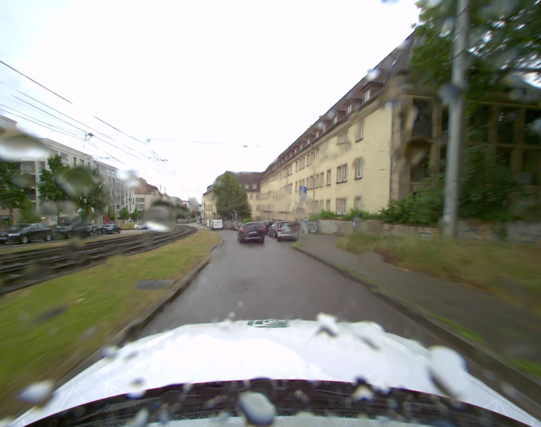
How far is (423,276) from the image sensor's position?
5.98 metres

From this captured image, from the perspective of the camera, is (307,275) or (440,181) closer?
(307,275)

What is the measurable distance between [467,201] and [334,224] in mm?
11423

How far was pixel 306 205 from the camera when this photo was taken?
43.8m

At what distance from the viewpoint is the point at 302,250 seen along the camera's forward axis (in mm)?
12078

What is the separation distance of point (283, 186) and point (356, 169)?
109 feet

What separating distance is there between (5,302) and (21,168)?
2667 centimetres

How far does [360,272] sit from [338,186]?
85.9ft

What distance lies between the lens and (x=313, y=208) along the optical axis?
4022 cm

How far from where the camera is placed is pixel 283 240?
62.1ft

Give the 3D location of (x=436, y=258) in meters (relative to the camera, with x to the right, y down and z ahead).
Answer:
(4.10, 1.11, 6.47)

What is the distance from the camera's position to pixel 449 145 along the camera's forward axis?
8.54m

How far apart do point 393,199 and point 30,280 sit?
718 inches

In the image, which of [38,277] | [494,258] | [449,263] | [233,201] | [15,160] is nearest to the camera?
[494,258]

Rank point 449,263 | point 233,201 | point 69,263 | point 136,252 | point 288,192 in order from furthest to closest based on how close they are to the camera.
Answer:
point 233,201
point 288,192
point 136,252
point 69,263
point 449,263

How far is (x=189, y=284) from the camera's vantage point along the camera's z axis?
20.7 ft

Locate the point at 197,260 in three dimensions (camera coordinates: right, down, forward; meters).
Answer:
(-2.58, 1.65, 9.14)

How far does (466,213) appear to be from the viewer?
12.8 metres

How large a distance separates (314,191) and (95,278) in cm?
3565

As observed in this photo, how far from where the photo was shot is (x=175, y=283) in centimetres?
596

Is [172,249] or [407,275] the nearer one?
[407,275]

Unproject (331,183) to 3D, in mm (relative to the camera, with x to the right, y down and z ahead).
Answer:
(7788, -3718, 33482)

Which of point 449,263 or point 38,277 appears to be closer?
point 449,263
